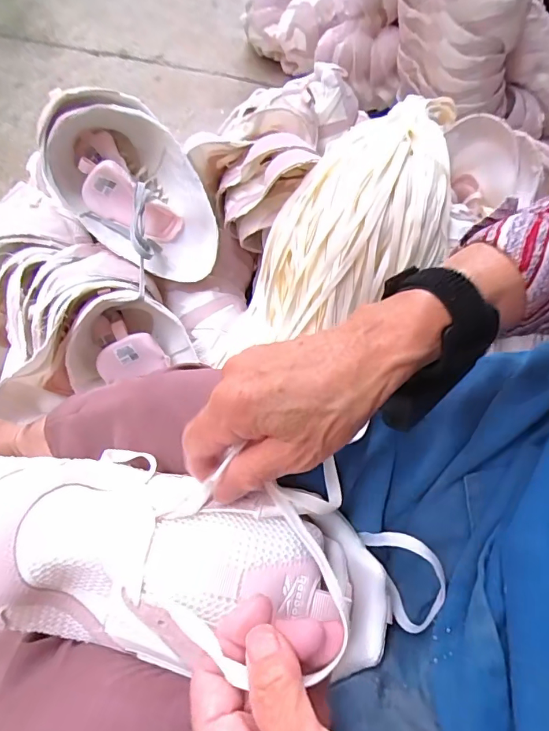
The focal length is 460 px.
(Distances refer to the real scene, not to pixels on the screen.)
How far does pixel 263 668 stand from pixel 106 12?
72.51 inches

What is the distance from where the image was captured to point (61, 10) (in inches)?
48.92

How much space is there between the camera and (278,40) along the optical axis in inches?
41.79

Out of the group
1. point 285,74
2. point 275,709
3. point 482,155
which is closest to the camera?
point 275,709

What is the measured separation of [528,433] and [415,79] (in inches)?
34.00

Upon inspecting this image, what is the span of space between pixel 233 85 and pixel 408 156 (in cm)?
82.0

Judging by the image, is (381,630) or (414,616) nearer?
(381,630)

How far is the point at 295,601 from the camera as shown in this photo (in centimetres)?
25.4

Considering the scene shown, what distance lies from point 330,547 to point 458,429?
0.119m

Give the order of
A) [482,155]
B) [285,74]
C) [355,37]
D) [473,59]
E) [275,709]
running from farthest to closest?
1. [285,74]
2. [355,37]
3. [473,59]
4. [482,155]
5. [275,709]

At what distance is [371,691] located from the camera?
0.844 ft

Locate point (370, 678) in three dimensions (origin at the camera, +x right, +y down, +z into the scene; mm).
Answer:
(55, 179, 262)

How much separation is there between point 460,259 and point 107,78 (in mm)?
1213

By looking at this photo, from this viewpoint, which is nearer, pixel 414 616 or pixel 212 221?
pixel 414 616

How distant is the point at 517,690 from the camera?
0.719ft

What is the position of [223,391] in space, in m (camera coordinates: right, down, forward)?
(-0.025, 0.013, 0.228)

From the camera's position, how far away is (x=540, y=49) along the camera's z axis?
0.898 m

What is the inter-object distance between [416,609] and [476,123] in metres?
0.509

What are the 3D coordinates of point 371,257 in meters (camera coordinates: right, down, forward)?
(0.106, -0.118, 0.498)

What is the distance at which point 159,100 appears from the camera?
3.623 feet

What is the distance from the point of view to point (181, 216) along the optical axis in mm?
621

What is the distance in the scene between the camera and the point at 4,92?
1047mm

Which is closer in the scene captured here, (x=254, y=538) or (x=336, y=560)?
(x=254, y=538)
